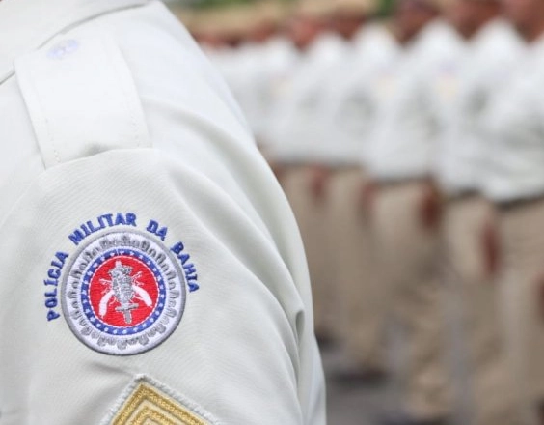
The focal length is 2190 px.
Q1. Give your best guess for how wide the circular patch at 123,294 is. [meters]
A1. 0.07 m.

Q2. Give me the depth of the shoulder strap. [meters]
A2. 1.36 m.

Q3. With the gripper opened to 0.04 m, will the patch border ring fit between the fingers?
A3. No.

Q4. Tell me how far into the scene the patch border ring sits, measured from the camera. [meters]
A4. 1.30 m.

Q5. Estimate depth: the circular patch at 123,294. [meters]
A5. 1.31 m.

